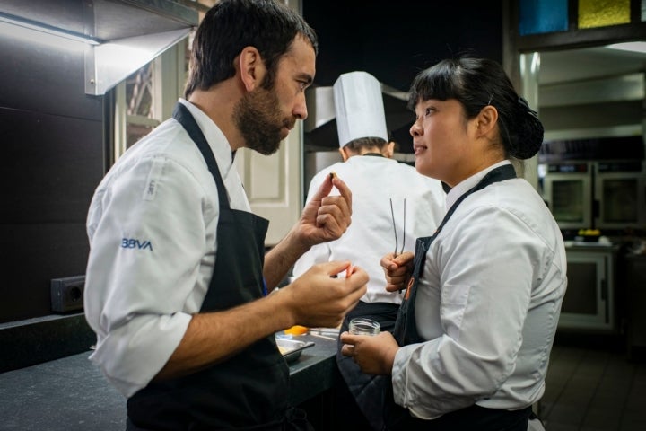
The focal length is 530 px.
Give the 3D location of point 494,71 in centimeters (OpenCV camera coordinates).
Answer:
(46, -39, 143)

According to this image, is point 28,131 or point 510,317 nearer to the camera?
point 510,317

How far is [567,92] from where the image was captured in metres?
7.91

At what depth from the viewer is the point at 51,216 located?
5.96 feet

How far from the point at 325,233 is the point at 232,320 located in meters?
0.58

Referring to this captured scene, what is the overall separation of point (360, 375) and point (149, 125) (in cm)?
141

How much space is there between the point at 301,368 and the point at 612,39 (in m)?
2.66

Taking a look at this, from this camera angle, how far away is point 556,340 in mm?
6164

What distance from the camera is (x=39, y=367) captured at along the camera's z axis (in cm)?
170

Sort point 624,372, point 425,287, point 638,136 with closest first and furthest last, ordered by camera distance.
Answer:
1. point 425,287
2. point 624,372
3. point 638,136

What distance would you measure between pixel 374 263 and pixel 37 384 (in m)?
1.44

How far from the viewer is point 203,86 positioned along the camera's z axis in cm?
116

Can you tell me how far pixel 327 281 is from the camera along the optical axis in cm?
104

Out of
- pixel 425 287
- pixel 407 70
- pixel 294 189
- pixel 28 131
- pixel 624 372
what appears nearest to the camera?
pixel 425 287

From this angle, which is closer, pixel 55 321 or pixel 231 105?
pixel 231 105

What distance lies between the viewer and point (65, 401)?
1427mm

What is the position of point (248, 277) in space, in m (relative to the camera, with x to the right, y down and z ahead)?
(-0.15, 0.13, 1.06)

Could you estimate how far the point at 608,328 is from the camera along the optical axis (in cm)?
575

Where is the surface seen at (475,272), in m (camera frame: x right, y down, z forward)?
(0.33, 0.12, 1.15)

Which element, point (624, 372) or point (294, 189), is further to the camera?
point (624, 372)

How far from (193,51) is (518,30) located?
2.68m

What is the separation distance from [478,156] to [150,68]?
1767 mm

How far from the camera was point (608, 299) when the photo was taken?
574 centimetres
